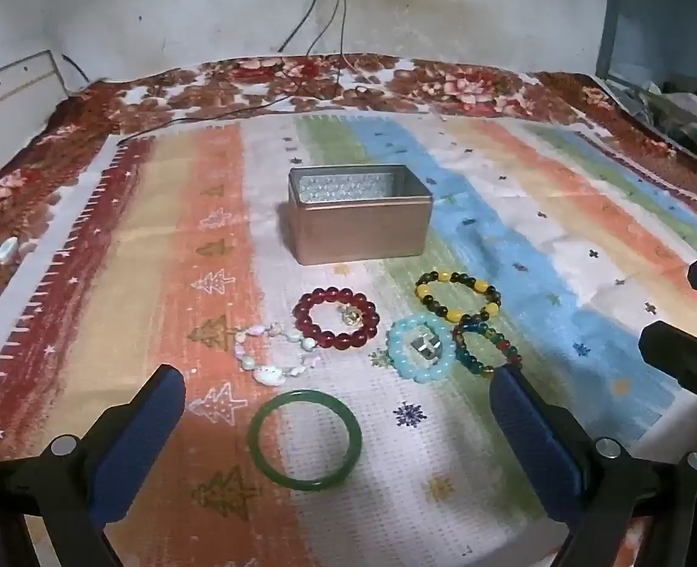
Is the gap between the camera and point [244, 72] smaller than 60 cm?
Nope

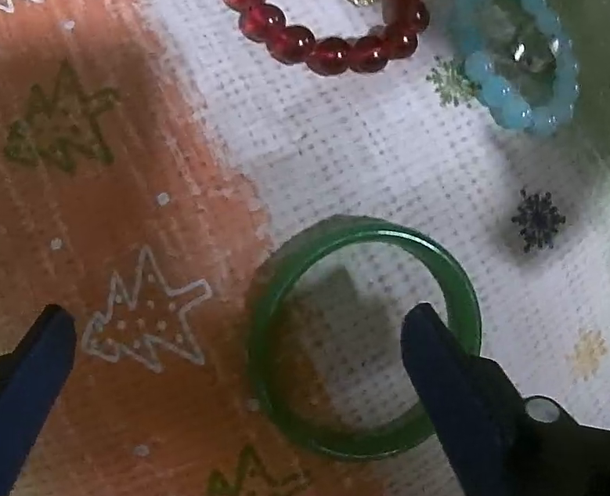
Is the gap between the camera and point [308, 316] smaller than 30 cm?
Yep

